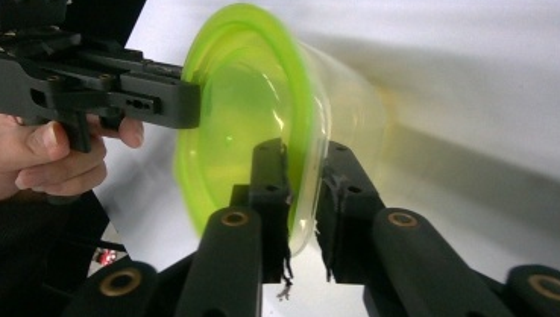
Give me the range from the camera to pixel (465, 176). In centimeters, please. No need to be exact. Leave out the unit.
13
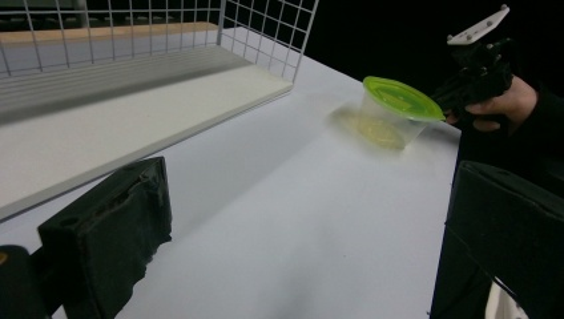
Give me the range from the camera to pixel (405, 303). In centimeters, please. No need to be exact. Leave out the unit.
21
